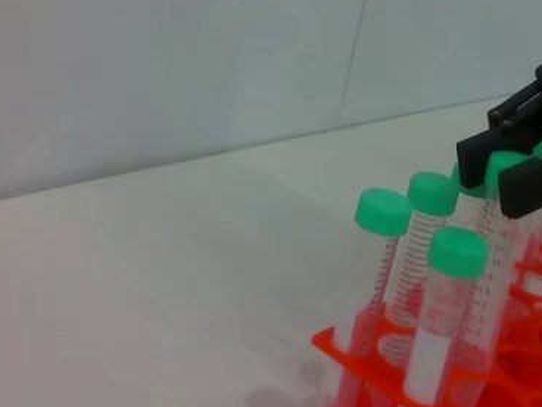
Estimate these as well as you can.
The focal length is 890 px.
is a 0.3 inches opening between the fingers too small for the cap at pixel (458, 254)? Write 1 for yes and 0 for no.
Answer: 1
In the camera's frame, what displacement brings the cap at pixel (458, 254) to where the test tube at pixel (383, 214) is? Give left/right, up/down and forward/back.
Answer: Left 1.0 inches, then up 0.5 inches, then forward 0.8 inches
